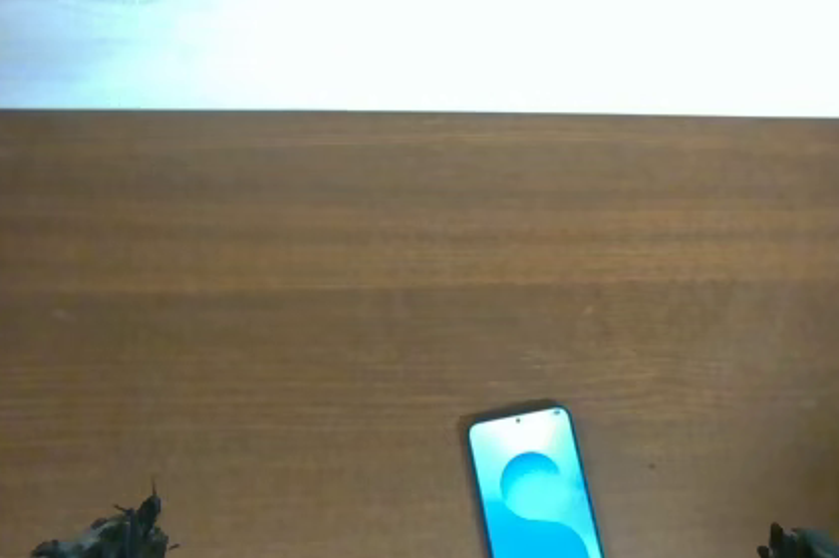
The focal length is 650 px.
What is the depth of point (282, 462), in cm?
44.7
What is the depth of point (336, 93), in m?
0.500
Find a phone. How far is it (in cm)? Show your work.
Location: (526, 464)
Edge pixels: (489, 542), (592, 519)
Apparent span = √((592 − 489)² + (542 − 519)²) = 106 px
Physical span ≈ 7.3 cm
Distance = focal length × physical span ÷ apparent span = 650 × 7.3 ÷ 106 = 44.8 cm
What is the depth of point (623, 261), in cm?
51.4
